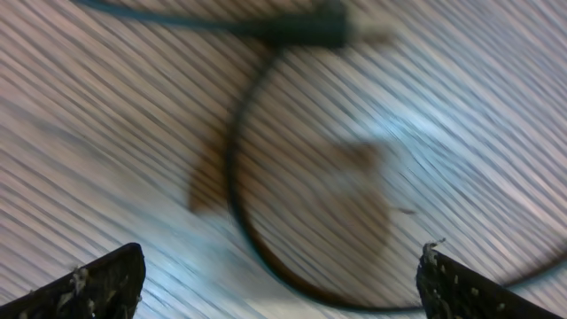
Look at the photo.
Question: I'd like to know which is nearer the camera: pixel x=485, y=301 or pixel x=329, y=288.
Answer: pixel x=485, y=301

Question: Depth reading at pixel x=368, y=55? (in mm)
Answer: 101

Question: Where along the depth axis is pixel x=552, y=220, counting from the camera? (in mm)
Answer: 112

Question: Of pixel x=75, y=93 and pixel x=446, y=284, which is a longer way from the camera?
Answer: pixel x=75, y=93

